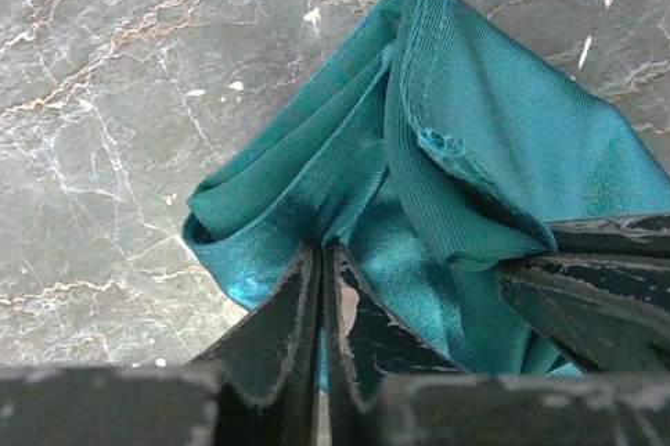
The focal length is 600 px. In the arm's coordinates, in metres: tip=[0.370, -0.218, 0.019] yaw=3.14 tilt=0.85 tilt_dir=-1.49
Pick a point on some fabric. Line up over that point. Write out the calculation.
Fabric: at (440, 147)
Where the gripper would land: (325, 255)
Gap right in the picture ~ 0.025 m
Gap up in the picture ~ 0.026 m
Picture right, in the arm's axes = (cos(yaw), sin(yaw)) = (cos(3.14), sin(3.14)) = (-1.000, 0.002)
Picture up, in the arm's axes = (-sin(yaw), cos(yaw)) = (-0.002, -1.000)
Move = gap right * picture right + gap up * picture up = 0.025 * (-1.000, 0.002) + 0.026 * (-0.002, -1.000) = (-0.025, -0.026) m
Target = tip + move = (0.370, -0.218) + (-0.025, -0.026) = (0.345, -0.244) m
Distance to move = sqrt((-0.025)**2 + (-0.026)**2) = 0.036 m
Lined up before the move (within 0.02 m)? 0.036 >= 0.02, so no
